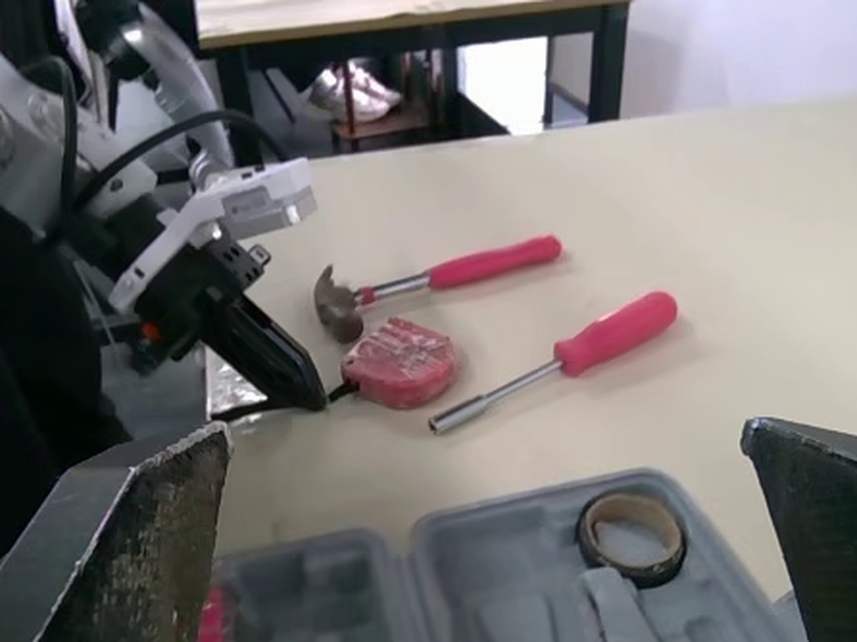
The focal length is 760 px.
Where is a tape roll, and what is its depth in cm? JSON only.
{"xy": [648, 514], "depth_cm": 31.0}
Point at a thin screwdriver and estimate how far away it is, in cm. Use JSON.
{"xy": [635, 323], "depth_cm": 42.3}
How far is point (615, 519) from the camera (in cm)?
31.4
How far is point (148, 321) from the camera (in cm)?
36.5
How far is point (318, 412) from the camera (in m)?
0.41
